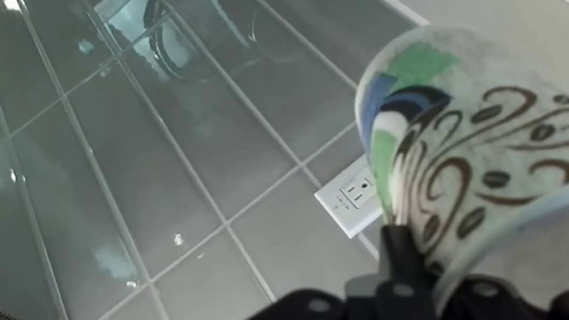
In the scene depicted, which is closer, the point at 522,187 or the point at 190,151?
the point at 522,187

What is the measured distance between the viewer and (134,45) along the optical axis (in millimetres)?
930

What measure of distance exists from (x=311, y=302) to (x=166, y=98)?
733mm

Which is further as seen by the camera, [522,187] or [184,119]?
[184,119]

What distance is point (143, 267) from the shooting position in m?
0.67

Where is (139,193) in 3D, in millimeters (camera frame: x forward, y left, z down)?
(741, 180, 42)

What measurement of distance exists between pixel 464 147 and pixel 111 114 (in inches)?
30.41

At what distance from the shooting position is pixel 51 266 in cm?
73.6

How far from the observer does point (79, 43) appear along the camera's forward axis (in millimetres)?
1011

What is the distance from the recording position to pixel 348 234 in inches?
22.73

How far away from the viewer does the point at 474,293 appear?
0.12 m

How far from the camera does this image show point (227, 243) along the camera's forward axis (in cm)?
63.8

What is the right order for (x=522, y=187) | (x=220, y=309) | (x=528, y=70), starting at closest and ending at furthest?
(x=522, y=187)
(x=528, y=70)
(x=220, y=309)

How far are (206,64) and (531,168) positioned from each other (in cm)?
72.9

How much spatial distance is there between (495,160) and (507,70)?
4.4 centimetres

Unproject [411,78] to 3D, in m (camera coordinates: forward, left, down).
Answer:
(0.183, -0.039, -0.025)

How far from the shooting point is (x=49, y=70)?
3.293 ft

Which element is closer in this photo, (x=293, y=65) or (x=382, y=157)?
(x=382, y=157)

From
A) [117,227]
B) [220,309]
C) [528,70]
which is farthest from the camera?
[117,227]

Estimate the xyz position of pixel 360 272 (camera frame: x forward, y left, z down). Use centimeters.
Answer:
(55.2, -7.1, 10.6)

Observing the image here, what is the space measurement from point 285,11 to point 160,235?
1.128 ft

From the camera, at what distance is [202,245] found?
25.67 inches

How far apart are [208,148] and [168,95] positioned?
0.450 ft
